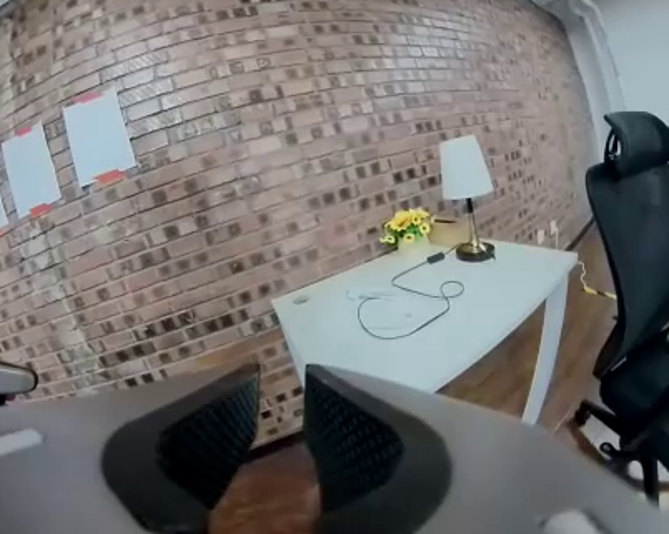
real distance point (60, 320) to point (87, 173) - 21.3 inches
real distance point (435, 306) to point (418, 383) - 9.5 inches
real distance point (138, 80) to point (373, 182) - 36.5 inches
distance camera to point (435, 306) - 24.1 inches
